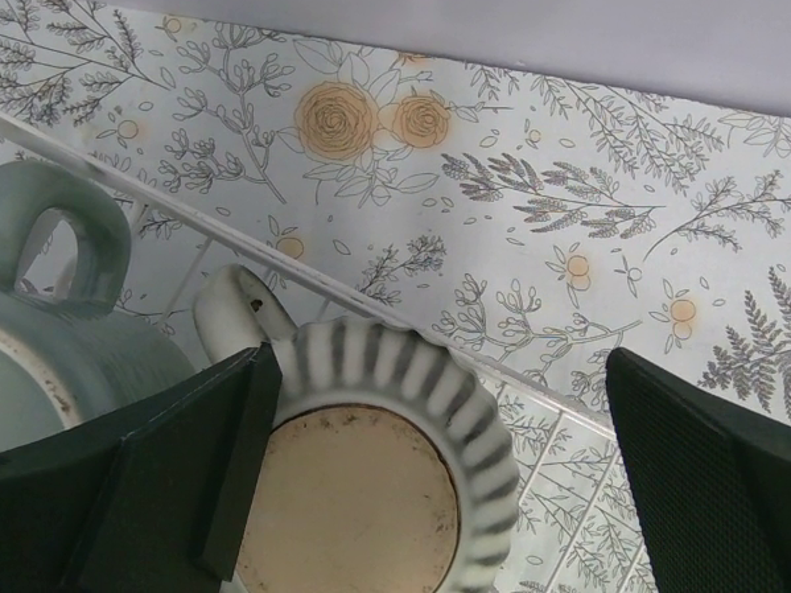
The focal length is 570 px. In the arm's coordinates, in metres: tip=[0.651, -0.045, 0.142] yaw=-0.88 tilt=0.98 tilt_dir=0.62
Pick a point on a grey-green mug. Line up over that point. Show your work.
Grey-green mug: pixel (9, 362)
Going straight down, the gripper lands at: (437, 353)
Gap right in the picture ≈ -0.102 m
Gap up in the picture ≈ -0.001 m
Picture right, in the arm's axes = (cos(yaw), sin(yaw)) = (cos(-0.88), sin(-0.88)) = (0.637, -0.771)
Picture up, in the arm's axes = (-sin(yaw), cos(yaw)) = (0.771, 0.637)
Move = gap right * picture right + gap up * picture up = -0.102 * (0.637, -0.771) + (-0.001) * (0.771, 0.637) = (-0.066, 0.078) m
Goal = tip + move = (0.651, -0.045) + (-0.066, 0.078) = (0.585, 0.033) m
Distance to move = sqrt((-0.066)^2 + 0.078^2) = 0.102 m
Lined up already (within 0.02 m)? 0.102 >= 0.02, so no
